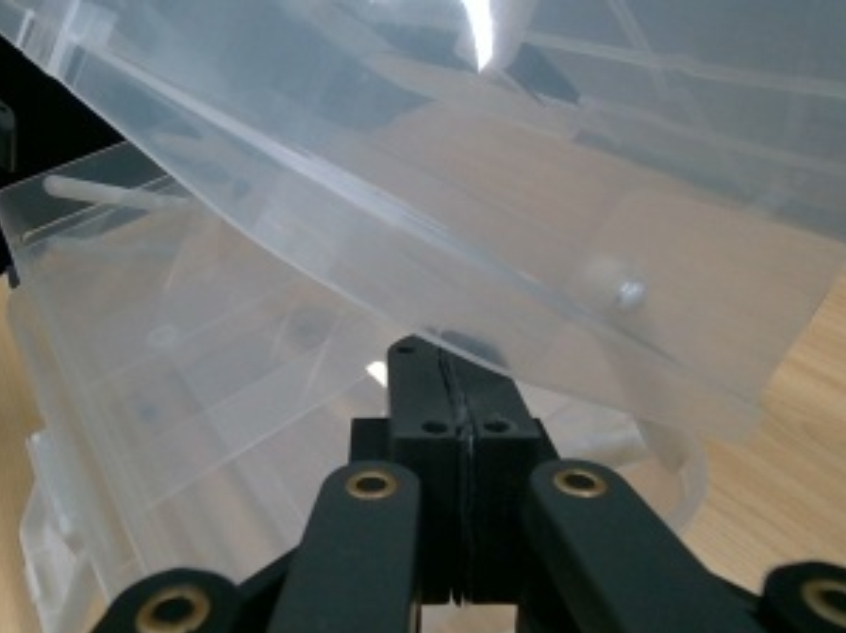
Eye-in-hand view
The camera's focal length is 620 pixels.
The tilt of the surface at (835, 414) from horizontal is 0 degrees.
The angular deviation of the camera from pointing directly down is 51 degrees.
